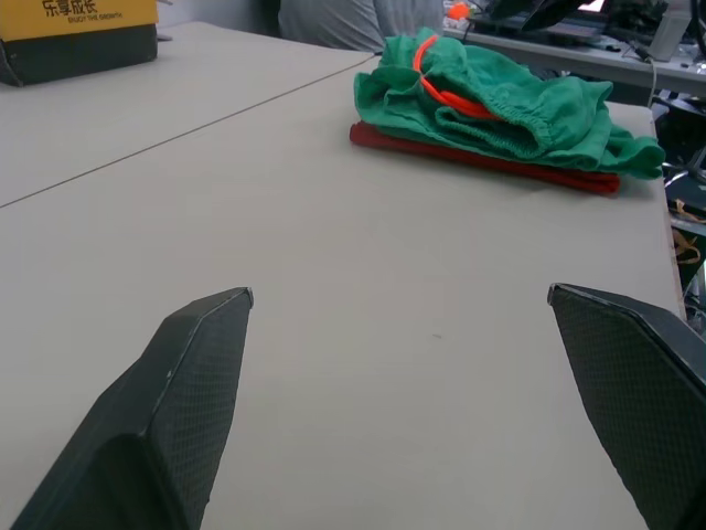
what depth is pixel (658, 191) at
367mm.
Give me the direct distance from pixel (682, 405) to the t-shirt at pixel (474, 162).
336mm.
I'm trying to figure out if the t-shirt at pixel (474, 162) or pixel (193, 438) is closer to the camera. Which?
Pixel (193, 438).
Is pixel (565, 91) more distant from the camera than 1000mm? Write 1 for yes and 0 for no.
0
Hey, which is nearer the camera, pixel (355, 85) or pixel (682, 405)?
Pixel (682, 405).
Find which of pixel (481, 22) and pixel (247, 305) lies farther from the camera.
Pixel (481, 22).
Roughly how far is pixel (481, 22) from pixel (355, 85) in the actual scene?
706mm.
